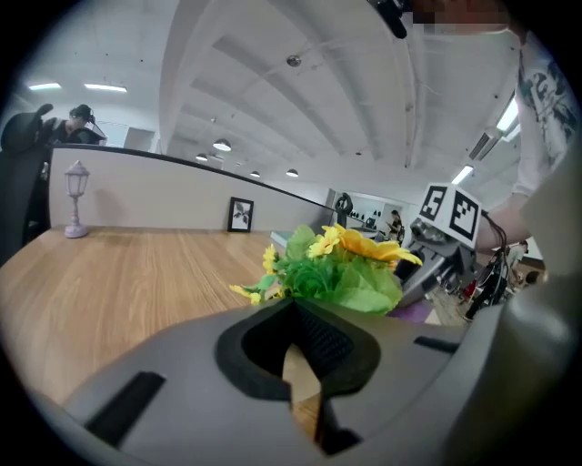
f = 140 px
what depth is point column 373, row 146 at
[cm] 349.1 cm
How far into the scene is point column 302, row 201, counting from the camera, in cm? 94.0 cm
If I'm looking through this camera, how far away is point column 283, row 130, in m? 3.911 m
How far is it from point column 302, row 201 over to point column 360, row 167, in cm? 507.0 cm
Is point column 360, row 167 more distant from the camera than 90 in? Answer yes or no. yes
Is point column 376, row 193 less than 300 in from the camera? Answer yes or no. yes
